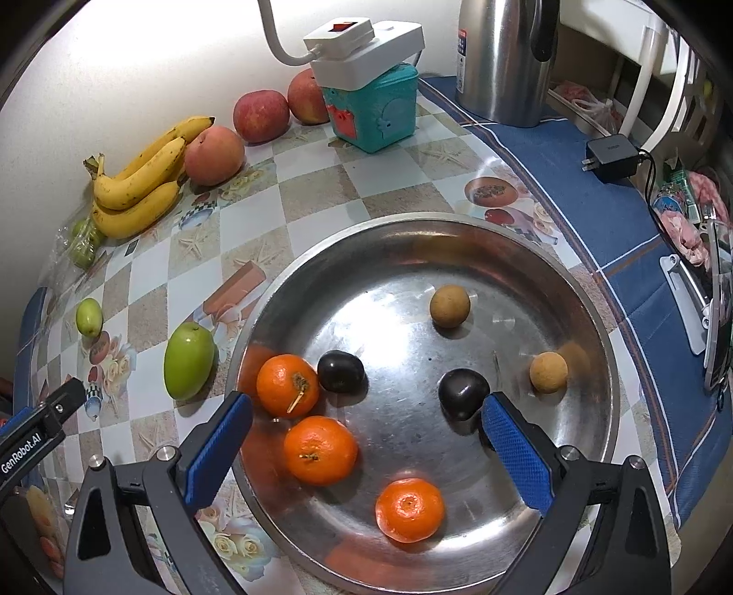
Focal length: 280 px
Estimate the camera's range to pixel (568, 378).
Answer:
14.7 cm
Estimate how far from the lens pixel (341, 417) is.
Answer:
16.5 cm
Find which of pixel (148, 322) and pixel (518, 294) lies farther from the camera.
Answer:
Pixel (148, 322)
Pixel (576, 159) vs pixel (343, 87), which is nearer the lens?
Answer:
Pixel (343, 87)
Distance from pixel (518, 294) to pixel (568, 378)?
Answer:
6.9 cm
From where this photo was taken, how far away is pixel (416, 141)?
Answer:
25.7 cm
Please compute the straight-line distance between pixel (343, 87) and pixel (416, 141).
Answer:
11.2 cm
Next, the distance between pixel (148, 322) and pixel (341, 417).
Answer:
20.8 cm
